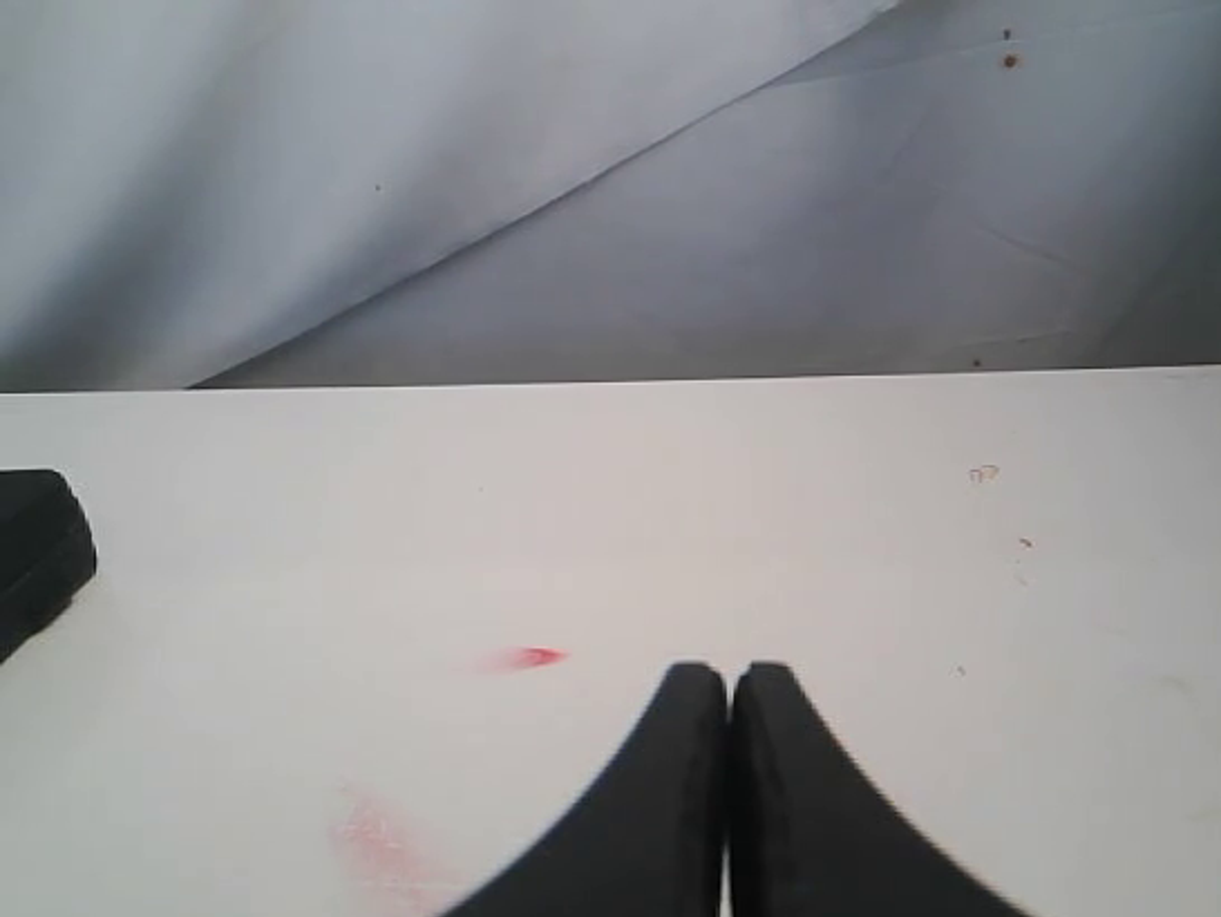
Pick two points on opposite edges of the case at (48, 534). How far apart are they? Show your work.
Actual size ≈ 7.0 cm
Edges: (48, 470), (48, 625)
Size in the image = 625 − 470 = 155 px
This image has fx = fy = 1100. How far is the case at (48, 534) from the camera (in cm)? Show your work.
Depth = focal length × actual size ÷ size in the image = 1100 × 7.0 ÷ 155 = 49.7 cm
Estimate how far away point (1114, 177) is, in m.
0.91
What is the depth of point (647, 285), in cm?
99.2
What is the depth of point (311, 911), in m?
0.35
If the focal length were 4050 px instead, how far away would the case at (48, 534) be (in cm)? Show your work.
Depth = focal length × actual size ÷ size in the image = 4050 × 7.0 ÷ 155 = 182.9 cm
